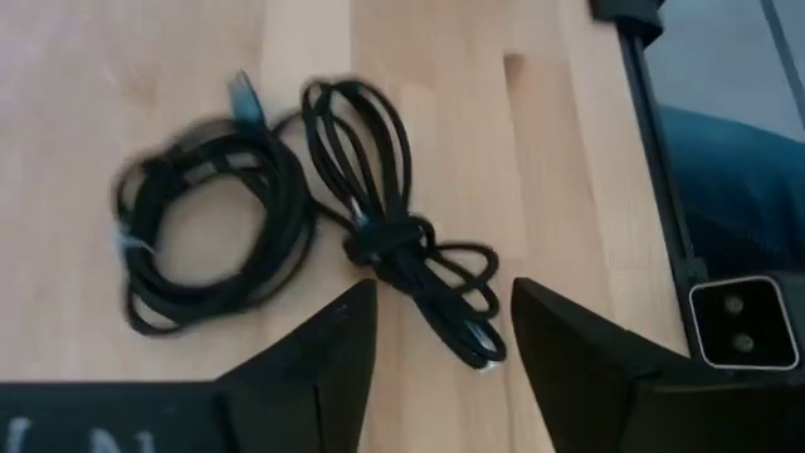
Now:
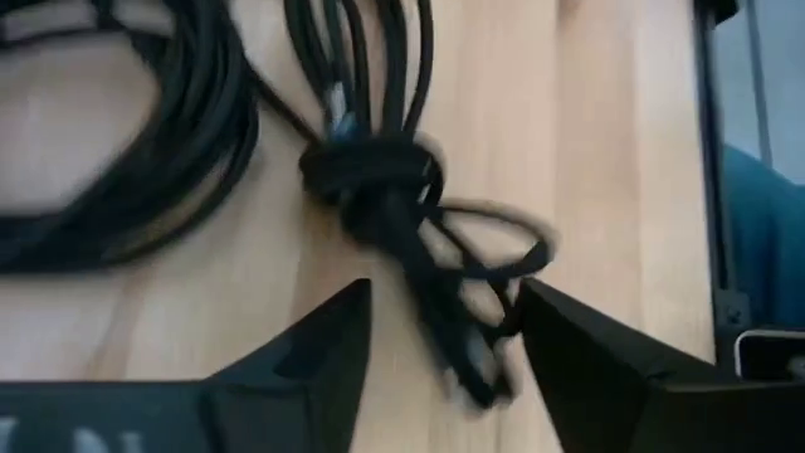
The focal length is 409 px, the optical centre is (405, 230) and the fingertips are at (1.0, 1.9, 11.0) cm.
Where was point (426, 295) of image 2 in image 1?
[428, 311]
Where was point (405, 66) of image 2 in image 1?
[394, 166]
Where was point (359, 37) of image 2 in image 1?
[360, 152]
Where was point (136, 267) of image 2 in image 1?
[261, 307]
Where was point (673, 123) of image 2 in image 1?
[615, 124]
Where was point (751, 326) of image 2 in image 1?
[706, 281]
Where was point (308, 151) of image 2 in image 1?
[347, 239]
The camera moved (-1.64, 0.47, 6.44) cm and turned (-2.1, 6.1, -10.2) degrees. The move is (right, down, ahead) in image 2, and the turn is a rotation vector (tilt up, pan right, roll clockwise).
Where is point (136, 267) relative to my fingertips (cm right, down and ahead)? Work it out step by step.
Same point in image 1: (261, 307)
Lens distortion: small
Without the rotation = (261, 307) rotated by (2.1, -6.1, 10.2) degrees = (200, 263)
Shift in x = 200 - 136 = 64 px
Pixels from centre = 200 - 405 = -205 px
Depth = (focal length * move right - pixels from centre * move ahead) / shift = (409 * (-1.64) - (-205) * 6.44) / 64 = (-670.76 - (-1320.2)) / 64 = 649.44 / 64 = 10.1 cm
Right of the camera = (x - centre x) * depth / focal length = (136 - 405) * 10.1 / 409 = -6.6 cm
Down from the camera = (y - centre y) * depth / focal length = (267 - 230) * 10.1 / 409 = 0.9 cm
Offset = (right, down, depth) - fingertips = (-6.6, 0.9, 10.1) - (1.0, 1.9, 11.0) = (-7.6, -1.0, -0.9) cm
Would the fingertips close on that exact spot? no
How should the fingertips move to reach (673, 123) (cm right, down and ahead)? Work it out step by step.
Same point in image 1: (615, 124)
Lens distortion: small
Without the rotation = (615, 124) rotated by (2.1, -6.1, 10.2) degrees = (580, 147)
Shift in x = 580 - 673 = -93 px
Pixels from centre = 580 - 405 = 175 px
Depth = (focal length * move right - pixels from centre * move ahead) / shift = (409 * (-1.64) - 175 * 6.44) / (-93) = (-670.76 - 1127) / (-93) = -1797.76 / (-93) = 19.3 cm
Right of the camera ~ 12.8 cm
Down from the camera ~ -5.1 cm
Offset = (right, down, depth) - fingertips = (12.8, -5.1, 19.3) - (1.0, 1.9, 11.0) = (11.8, -7.0, 8.3) cm
Would the fingertips close on that exact spot? no
